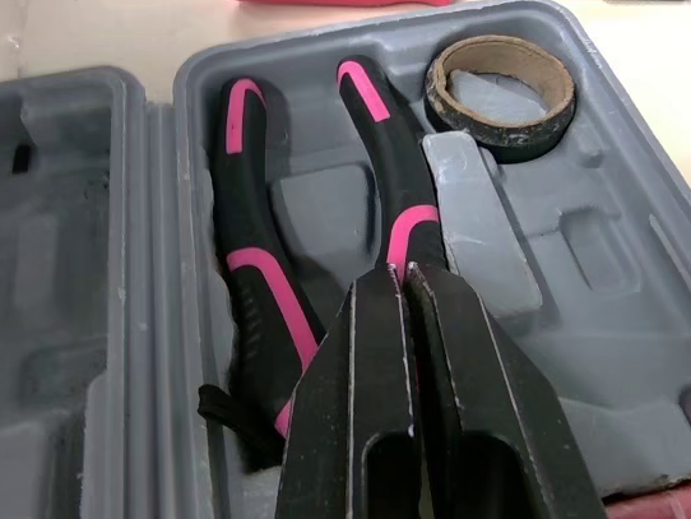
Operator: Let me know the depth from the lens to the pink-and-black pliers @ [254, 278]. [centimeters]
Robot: From the viewpoint of this photo, the pink-and-black pliers @ [254, 278] is 10.7 centimeters away.
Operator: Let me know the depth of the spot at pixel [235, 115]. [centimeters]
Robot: From the viewpoint of this photo, the spot at pixel [235, 115] is 12.7 centimeters away.
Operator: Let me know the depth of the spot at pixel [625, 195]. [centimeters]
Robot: From the viewpoint of this photo, the spot at pixel [625, 195] is 11.6 centimeters away.
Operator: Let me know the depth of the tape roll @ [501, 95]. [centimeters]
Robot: From the viewpoint of this photo, the tape roll @ [501, 95] is 13.4 centimeters away.
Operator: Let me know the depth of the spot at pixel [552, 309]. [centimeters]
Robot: From the viewpoint of this photo, the spot at pixel [552, 309] is 10.7 centimeters away.
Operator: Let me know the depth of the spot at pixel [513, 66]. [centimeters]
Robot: From the viewpoint of this photo, the spot at pixel [513, 66] is 13.8 centimeters away.
